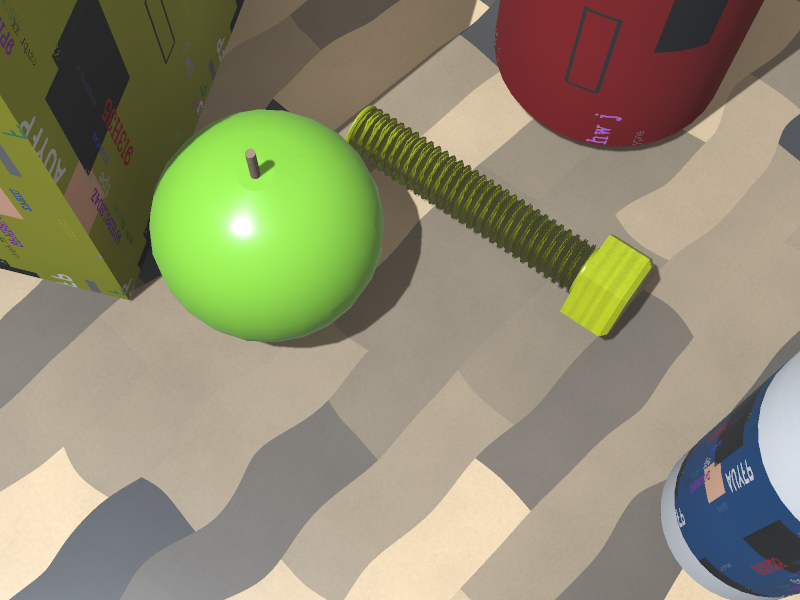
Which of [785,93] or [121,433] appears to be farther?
[785,93]

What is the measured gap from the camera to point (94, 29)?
23.2 centimetres

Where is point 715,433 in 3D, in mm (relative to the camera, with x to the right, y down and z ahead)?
(73, 31, 239)

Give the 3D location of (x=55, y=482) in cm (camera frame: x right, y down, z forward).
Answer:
(-9.3, 4.9, 27.8)

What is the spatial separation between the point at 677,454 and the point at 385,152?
118 mm

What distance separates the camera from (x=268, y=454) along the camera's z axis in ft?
0.923

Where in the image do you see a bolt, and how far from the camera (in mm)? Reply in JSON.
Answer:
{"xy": [507, 221], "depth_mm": 288}

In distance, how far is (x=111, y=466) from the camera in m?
0.280

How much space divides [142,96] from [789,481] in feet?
0.598

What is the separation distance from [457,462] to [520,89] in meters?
0.114

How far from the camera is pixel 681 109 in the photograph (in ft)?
0.982

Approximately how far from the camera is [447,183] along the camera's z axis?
293mm

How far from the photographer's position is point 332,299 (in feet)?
0.854

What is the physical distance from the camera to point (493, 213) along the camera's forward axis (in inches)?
11.39

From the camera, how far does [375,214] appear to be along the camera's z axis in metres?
0.265

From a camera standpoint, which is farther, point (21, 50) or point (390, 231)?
point (390, 231)

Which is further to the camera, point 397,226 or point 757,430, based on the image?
point 397,226
